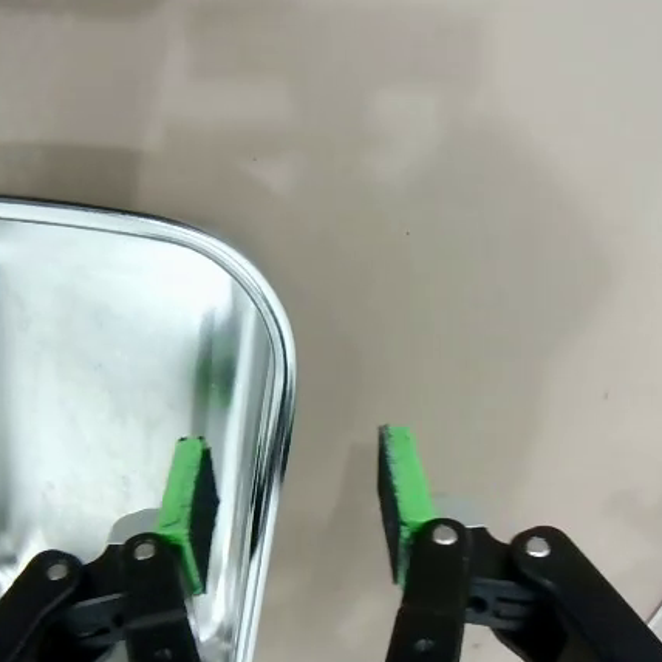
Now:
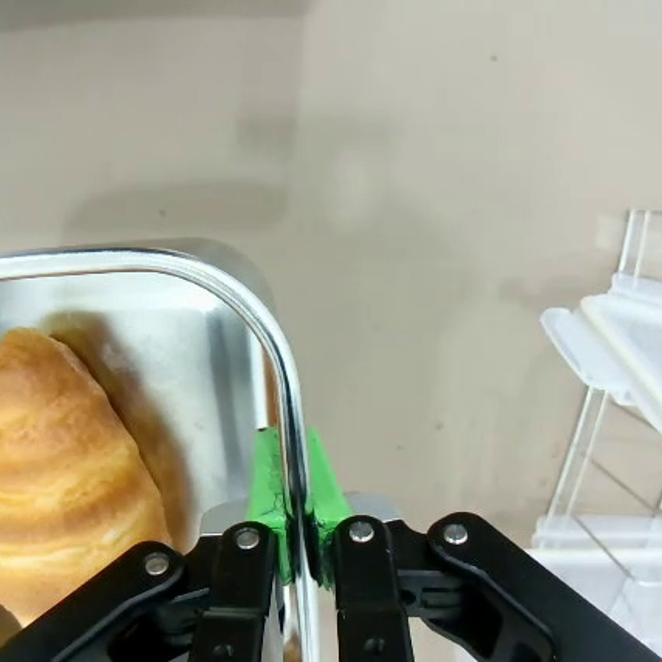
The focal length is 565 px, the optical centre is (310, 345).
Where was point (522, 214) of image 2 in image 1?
out of view
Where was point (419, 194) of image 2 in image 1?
[531, 365]
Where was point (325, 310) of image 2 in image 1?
[348, 517]
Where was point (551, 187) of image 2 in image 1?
out of view
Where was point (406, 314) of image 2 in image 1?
hidden
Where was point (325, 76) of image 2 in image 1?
[408, 135]
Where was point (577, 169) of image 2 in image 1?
out of view
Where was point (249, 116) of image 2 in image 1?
[255, 196]
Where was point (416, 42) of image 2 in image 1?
[579, 95]
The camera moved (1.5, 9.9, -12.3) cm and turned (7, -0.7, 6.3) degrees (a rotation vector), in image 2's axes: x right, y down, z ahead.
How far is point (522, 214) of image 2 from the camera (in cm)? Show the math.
In image 1: out of view, so can't triangulate
Depth by eye ~ 29.1 cm
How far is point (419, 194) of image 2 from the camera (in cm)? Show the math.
In image 1: (531, 365)
Lens distortion: too large to triangulate
Depth by eye ~ 28.9 cm
